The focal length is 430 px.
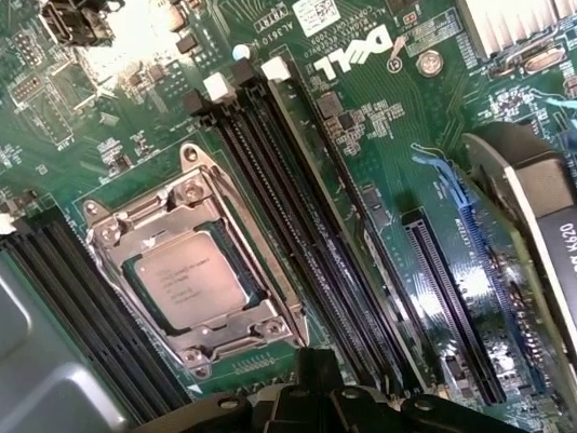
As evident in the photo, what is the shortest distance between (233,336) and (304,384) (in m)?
0.085

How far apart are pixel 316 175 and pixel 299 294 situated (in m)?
0.055

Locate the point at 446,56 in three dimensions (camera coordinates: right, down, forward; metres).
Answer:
(0.052, -0.053, 0.143)

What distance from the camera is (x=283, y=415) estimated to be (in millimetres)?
92

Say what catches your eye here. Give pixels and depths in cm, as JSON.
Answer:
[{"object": "metal-framed socket", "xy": [197, 270], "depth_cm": 18.0}, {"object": "motherboard", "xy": [368, 75], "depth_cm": 14.9}]

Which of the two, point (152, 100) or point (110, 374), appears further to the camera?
point (110, 374)

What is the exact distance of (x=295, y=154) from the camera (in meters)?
0.157

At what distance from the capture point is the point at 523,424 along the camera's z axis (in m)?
0.188

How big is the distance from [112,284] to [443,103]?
6.39 inches

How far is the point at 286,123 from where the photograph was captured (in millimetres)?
153

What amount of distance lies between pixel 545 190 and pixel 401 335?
106 mm

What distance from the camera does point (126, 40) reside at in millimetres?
160

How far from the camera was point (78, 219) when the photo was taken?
0.193 m

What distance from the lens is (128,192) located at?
7.18 inches

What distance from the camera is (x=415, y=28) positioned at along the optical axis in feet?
0.465

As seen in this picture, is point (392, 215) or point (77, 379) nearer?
point (392, 215)

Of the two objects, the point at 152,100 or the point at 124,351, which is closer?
the point at 152,100

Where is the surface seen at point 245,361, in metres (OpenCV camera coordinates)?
(-0.021, 0.070, 0.202)
